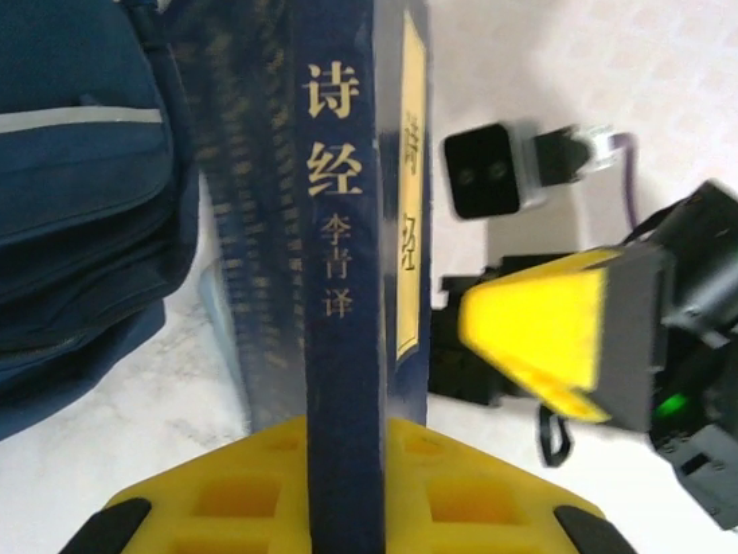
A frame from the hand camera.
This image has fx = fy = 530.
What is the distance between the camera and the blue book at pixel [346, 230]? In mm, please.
Looks like 60mm.
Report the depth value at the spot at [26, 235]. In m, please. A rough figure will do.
The spot at [26, 235] sits about 0.24m away.
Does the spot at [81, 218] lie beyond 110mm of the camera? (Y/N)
Y
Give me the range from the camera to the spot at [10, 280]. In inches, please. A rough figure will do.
10in from the camera.
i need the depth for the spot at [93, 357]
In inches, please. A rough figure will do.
It's roughly 10in from the lens.
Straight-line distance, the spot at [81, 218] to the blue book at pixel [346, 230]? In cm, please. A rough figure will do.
Roughly 26cm.
